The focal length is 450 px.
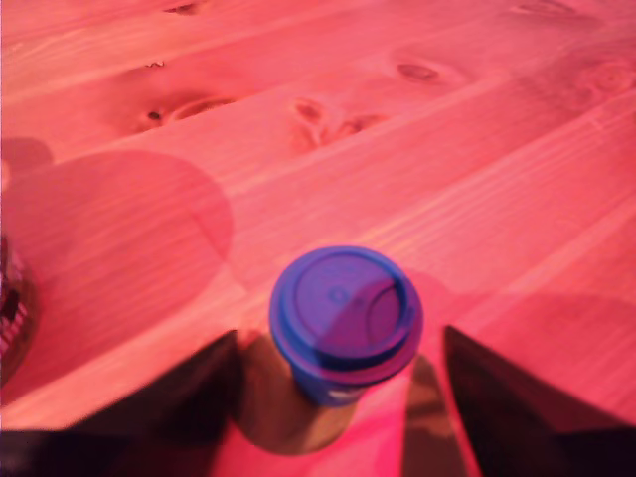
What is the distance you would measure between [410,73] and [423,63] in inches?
0.51

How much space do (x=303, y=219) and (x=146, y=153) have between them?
7.2cm

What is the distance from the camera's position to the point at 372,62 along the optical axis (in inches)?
9.43

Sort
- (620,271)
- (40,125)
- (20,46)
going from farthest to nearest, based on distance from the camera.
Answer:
(20,46), (40,125), (620,271)

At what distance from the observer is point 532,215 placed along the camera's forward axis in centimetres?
18.0

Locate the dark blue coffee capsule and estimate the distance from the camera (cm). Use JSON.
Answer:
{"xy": [346, 322], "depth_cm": 10.0}

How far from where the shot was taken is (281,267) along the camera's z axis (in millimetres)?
156

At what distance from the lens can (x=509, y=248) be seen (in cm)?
16.9

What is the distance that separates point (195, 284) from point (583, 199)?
0.160 metres

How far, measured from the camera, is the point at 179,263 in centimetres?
15.4

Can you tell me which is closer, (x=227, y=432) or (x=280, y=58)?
(x=227, y=432)

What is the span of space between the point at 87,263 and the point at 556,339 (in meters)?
0.157

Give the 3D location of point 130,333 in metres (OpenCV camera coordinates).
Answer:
(-0.058, 0.028, 0.137)

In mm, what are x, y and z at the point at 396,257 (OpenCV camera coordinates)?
(27, 6, 162)

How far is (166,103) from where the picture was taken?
8.08 inches

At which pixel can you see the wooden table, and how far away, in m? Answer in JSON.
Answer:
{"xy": [416, 159], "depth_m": 0.196}

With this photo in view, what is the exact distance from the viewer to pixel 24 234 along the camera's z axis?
6.15 inches

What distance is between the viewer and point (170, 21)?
249 millimetres

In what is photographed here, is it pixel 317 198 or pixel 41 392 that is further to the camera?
pixel 317 198
